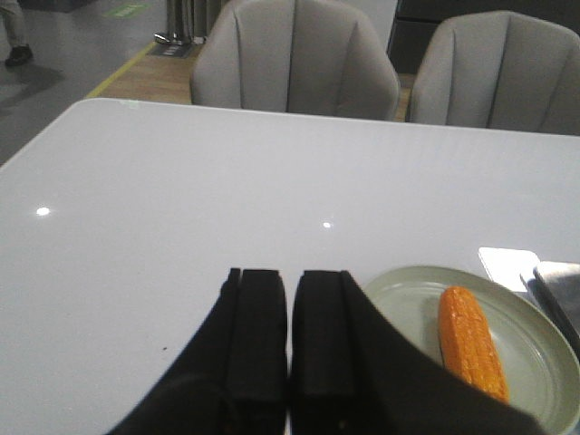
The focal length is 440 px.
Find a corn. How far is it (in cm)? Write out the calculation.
Location: (469, 352)
Edge pixels: (443, 356), (491, 340)
Apparent size = sqrt((491 - 443)^2 + (356 - 340)^2) = 51 px
Actual size ≈ 4.2 cm
Distance from the camera = focal length * actual size / apparent size = 440 * 4.2 / 51 = 36.2 cm
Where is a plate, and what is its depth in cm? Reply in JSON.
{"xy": [538, 360], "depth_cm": 40.8}
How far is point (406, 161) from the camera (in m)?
0.744
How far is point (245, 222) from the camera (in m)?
0.568
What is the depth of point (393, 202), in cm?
63.3
